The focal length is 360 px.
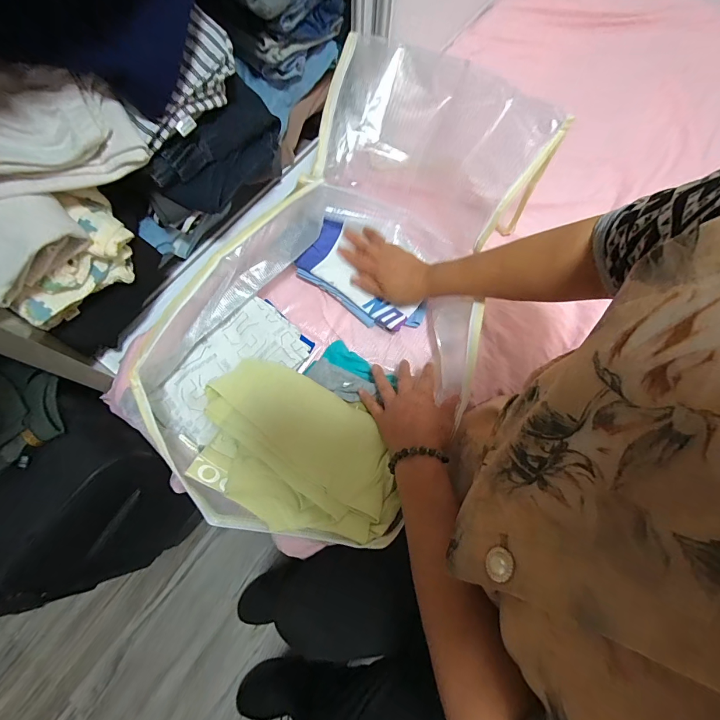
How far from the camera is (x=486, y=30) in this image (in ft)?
2.57

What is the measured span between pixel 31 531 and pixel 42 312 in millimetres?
253

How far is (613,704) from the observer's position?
6.53 inches

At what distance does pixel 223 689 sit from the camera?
2.806 feet

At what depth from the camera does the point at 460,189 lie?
0.63 meters

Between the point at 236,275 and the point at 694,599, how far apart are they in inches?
20.75

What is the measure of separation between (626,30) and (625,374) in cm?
110.1

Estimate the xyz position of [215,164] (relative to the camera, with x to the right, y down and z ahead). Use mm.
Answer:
(-207, -281, 525)

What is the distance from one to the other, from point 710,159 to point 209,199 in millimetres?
1049

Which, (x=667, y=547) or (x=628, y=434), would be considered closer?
(x=667, y=547)

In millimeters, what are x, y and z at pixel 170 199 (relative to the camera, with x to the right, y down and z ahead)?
(-273, -231, 526)

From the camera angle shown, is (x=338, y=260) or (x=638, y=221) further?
(x=338, y=260)

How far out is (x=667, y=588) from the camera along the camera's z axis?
0.15m

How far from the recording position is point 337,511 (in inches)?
15.66

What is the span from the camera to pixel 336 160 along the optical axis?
1.773ft

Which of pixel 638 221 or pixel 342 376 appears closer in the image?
pixel 638 221

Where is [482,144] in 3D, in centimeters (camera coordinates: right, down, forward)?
(16.0, -28.1, 47.6)

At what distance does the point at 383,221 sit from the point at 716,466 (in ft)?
1.69

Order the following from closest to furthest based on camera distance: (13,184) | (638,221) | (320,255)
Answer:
(638,221) → (13,184) → (320,255)

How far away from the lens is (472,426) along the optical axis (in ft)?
1.51

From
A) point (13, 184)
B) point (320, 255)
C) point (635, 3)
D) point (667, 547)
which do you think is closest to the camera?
point (667, 547)

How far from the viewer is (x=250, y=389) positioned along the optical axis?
466 mm

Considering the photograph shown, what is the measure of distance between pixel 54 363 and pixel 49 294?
0.317 feet
